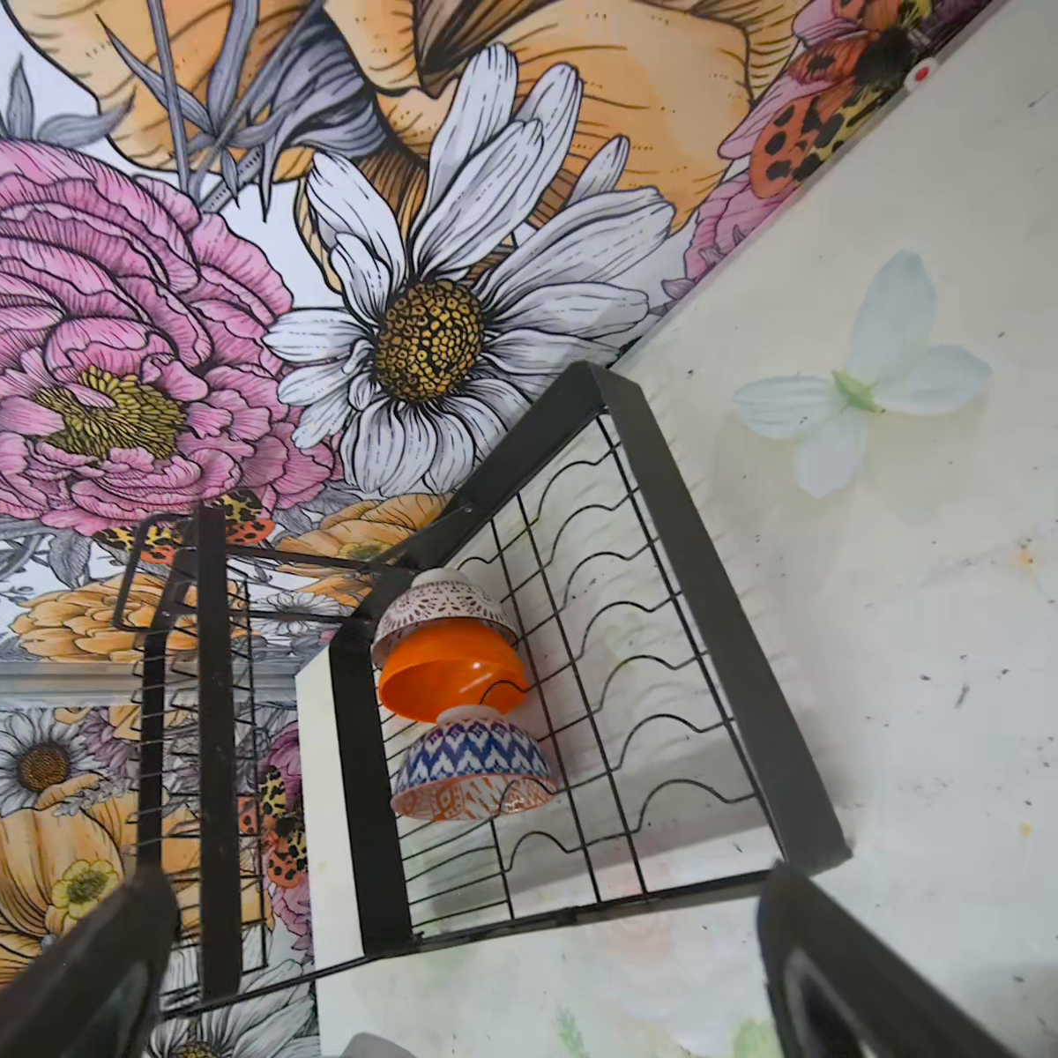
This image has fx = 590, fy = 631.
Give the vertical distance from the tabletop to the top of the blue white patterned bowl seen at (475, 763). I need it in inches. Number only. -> 4.7
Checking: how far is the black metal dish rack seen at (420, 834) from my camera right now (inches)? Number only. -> 22.0
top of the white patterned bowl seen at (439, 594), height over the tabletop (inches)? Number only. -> 4.7
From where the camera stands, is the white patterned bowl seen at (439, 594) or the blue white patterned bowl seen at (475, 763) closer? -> blue white patterned bowl
